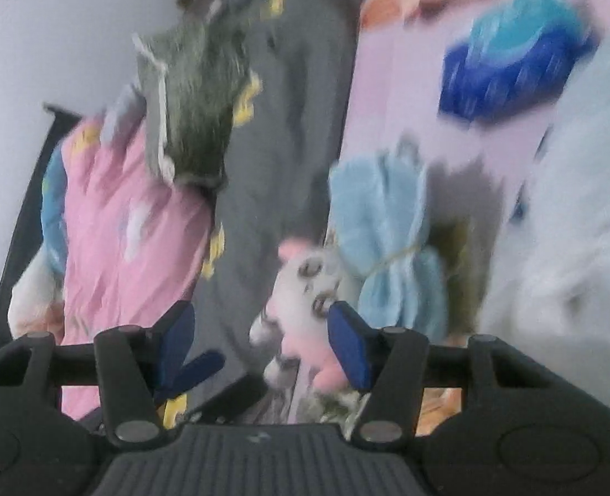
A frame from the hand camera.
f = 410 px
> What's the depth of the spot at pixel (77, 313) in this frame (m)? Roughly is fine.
About 0.94 m.
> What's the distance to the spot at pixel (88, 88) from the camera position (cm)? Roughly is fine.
The depth is 227 cm.
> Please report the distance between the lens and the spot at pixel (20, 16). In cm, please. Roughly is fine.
191 cm.
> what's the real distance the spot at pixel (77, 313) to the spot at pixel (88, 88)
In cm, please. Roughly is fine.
Roughly 197 cm in a straight line.
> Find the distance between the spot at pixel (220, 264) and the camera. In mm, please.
It's about 467 mm away.
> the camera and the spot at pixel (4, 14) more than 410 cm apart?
no
